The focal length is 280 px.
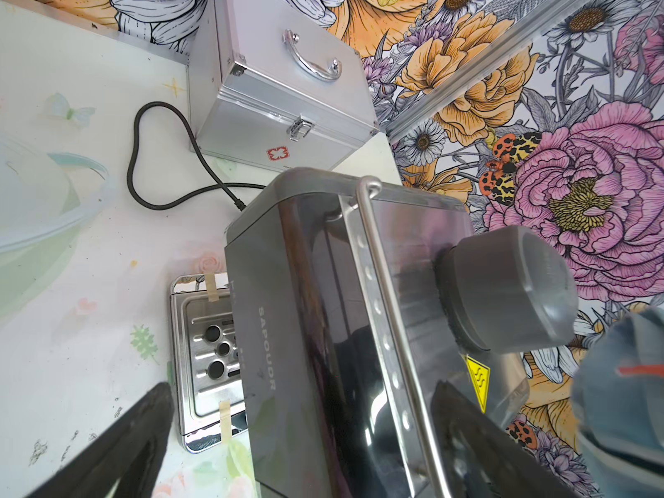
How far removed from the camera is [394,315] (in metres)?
0.145

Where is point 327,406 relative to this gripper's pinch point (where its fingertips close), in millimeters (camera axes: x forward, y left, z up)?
(26, -7, -15)

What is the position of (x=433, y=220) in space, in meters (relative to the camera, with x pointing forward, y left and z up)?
(0.220, -0.075, 0.020)

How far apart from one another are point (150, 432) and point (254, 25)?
1.324 ft

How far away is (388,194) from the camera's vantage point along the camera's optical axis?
0.622 ft

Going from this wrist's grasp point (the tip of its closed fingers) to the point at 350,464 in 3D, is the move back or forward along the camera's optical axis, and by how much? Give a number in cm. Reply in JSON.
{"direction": "forward", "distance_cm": 2.1}

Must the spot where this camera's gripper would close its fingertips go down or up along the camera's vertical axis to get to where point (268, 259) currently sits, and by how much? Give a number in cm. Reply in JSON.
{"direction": "up", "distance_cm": 4.3}

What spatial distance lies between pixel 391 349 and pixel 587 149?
69.0 centimetres

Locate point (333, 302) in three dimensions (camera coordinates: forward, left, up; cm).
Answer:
(13.5, 0.0, -2.4)

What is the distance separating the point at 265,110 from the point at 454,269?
30.3 cm

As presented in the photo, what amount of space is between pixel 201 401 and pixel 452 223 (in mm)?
289

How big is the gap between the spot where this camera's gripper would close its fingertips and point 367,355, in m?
0.046

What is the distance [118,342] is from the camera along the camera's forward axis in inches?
10.74

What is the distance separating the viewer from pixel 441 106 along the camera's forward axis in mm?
784

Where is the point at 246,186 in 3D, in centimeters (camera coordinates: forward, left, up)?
(43.0, 13.7, 9.3)

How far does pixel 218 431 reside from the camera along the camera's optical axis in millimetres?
282

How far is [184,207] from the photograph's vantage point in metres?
0.359

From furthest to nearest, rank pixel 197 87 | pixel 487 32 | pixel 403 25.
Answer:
pixel 487 32 → pixel 403 25 → pixel 197 87

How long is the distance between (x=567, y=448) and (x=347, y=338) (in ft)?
2.538

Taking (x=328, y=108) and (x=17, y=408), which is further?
(x=328, y=108)

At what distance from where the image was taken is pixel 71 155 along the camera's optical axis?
11.42 inches

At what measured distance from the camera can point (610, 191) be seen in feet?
1.883

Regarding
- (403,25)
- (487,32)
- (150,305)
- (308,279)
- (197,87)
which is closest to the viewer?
(308,279)

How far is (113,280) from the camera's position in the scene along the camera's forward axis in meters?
0.284

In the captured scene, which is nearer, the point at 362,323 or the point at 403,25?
the point at 362,323

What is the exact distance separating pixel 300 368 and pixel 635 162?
0.723m

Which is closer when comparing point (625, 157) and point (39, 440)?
point (39, 440)
